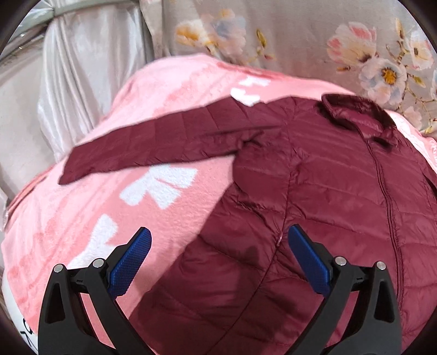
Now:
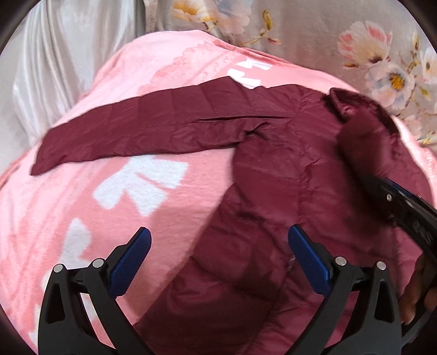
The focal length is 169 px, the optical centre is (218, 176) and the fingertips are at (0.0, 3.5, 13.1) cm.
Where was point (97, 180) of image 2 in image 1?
[123, 185]
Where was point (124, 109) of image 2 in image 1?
[143, 129]
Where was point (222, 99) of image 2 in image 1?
[225, 116]
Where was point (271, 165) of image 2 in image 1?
[264, 165]
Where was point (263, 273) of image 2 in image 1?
[256, 247]
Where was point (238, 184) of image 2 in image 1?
[236, 182]
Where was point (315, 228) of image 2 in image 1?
[301, 212]
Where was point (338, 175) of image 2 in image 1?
[326, 169]
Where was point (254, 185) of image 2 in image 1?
[249, 181]
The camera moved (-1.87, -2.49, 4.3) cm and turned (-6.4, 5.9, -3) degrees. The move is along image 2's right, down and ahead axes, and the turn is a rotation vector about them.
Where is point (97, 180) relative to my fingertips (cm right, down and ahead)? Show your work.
In image 1: (123, 185)
Lens distortion: large, but it has little effect on this depth
With the camera's turn undone = (123, 185) rotated by (6.4, -5.9, 3) degrees = (99, 160)
Disparity in y = 160 - 180 = -20 px
Pixels from centre = 160 - 176 = -16 px
Depth = (focal length * move down - pixels from centre * move ahead) / disparity = (169 * (-2.49) - (-16) * 4.3) / (-20) = (-420.81 - (-68.8)) / (-20) = -352.01 / (-20) = 17.6 cm
Right of the camera ~ -15.6 cm
Down from the camera ~ 0.5 cm
Offset = (right, down, depth) - fingertips = (-15.6, 0.5, 17.6) - (0.0, 3.5, 13.1) = (-15.6, -3.0, 4.5) cm
Would the fingertips close on that exact spot? no
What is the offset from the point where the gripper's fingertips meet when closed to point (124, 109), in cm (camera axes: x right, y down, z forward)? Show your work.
In image 1: (143, 129)
Lens distortion: too large to triangulate
Depth by eye ~ 25.3 cm
Right of the camera ~ -16.9 cm
Down from the camera ~ -12.2 cm
Offset = (right, down, depth) - fingertips = (-16.9, -12.2, 25.3) - (0.0, 3.5, 13.1) = (-16.9, -15.7, 12.2) cm
Would the fingertips close on that exact spot? no
